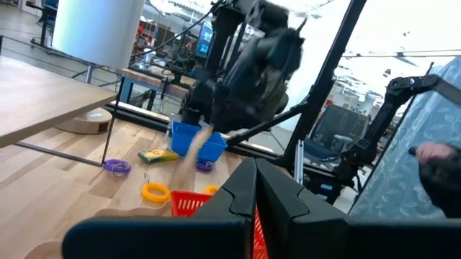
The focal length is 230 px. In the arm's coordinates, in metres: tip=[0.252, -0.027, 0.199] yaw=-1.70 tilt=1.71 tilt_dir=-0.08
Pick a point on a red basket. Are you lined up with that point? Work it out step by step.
Red basket: pixel (188, 201)
Where the gripper would land if lowered vertically: below the picture
Error right in the picture ≈ -0.026 m
Error up in the picture ≈ 0.229 m
Picture right, in the arm's axes = (cos(yaw), sin(yaw)) = (cos(-1.70), sin(-1.70)) = (-0.129, -0.992)
Picture up, in the arm's axes = (-sin(yaw), cos(yaw)) = (0.992, -0.129)
Move = error right * picture right + error up * picture up = -0.026 * (-0.129, -0.992) + 0.229 * (0.992, -0.129) = (0.231, -0.004) m
Goal = tip + move = (0.252, -0.027) + (0.231, -0.004) = (0.483, -0.031) m
Distance to move = sqrt(0.231^2 + (-0.004)^2) = 0.231 m
Lined up (within 0.02 m)? 0.231 >= 0.02, so no
